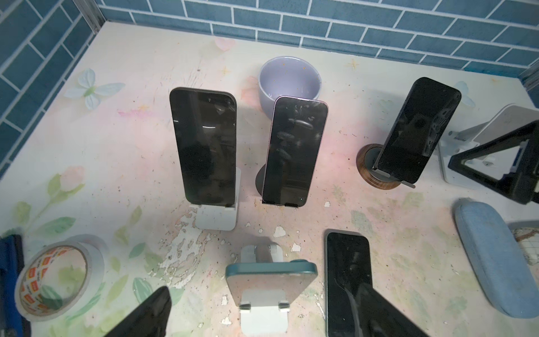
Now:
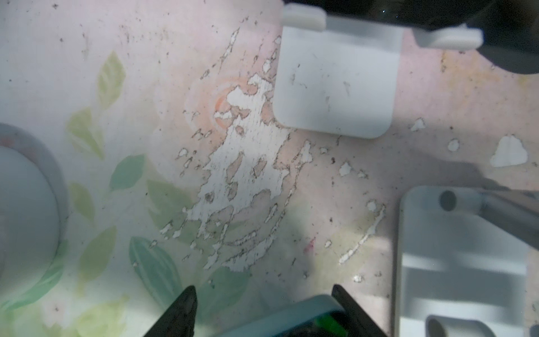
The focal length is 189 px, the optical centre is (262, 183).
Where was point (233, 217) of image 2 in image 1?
[179, 265]
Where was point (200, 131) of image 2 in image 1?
[168, 231]
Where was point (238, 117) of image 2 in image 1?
[184, 226]
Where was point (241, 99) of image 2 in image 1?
[185, 219]
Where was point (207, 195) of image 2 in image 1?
[169, 257]
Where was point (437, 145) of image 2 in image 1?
[254, 230]
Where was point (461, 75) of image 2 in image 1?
[260, 207]
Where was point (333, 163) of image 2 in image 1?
[218, 240]
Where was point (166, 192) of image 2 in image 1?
[152, 257]
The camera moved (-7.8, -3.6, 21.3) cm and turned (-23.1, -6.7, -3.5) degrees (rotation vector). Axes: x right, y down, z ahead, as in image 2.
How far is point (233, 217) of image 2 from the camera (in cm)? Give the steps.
In image 1: (179, 265)
Lens distortion: small, but non-square pixels can throw off triangulation
Depth by eye: about 11.4 cm
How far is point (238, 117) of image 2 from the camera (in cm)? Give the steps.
In image 1: (184, 226)
Lens distortion: small
Corrected for the turn = (184, 226) rotated by (23.1, 6.7, 3.5) degrees = (209, 145)
Shift in x = 209 - 238 = -29 px
Pixels from centre = 209 - 262 = -53 px
Depth = (focal length * move right - pixels from centre * move ahead) / shift = (189 * (-7.8) - (-53) * 21.3) / (-29) = (-1474.2 - (-1128.9)) / (-29) = -345.3 / (-29) = 11.9 cm
